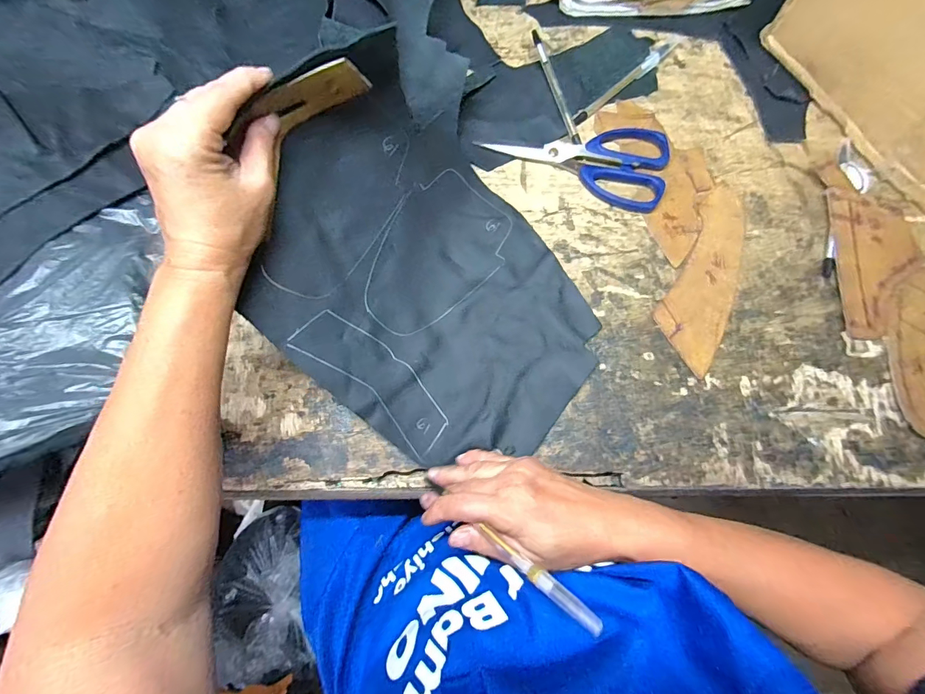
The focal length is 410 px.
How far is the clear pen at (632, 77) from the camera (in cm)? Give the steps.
Edge pixels: (576, 124), (674, 40)
Physical span parallel to the image plane ≈ 13.1 cm
Span in the image = √((674 − 576)² + (124 − 40)²) = 129 px
Depth = focal length × physical span / span in the image = 410 × 13.1 / 129 = 41.6 cm
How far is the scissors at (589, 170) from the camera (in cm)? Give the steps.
Edge pixels: (479, 145), (659, 176)
Physical span parallel to the image plane ≈ 17.9 cm
Span in the image = √((659 − 479)² + (176 − 145)²) = 183 px
Depth = focal length × physical span / span in the image = 410 × 17.9 / 183 = 40.1 cm
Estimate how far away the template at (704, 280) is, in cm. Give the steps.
Edge pixels: (738, 198), (674, 348)
Physical span parallel to the image plane ≈ 15.0 cm
Span in the image = √((738 − 674)² + (348 − 198)²) = 163 px
Depth = focal length × physical span / span in the image = 410 × 15.0 / 163 = 37.7 cm
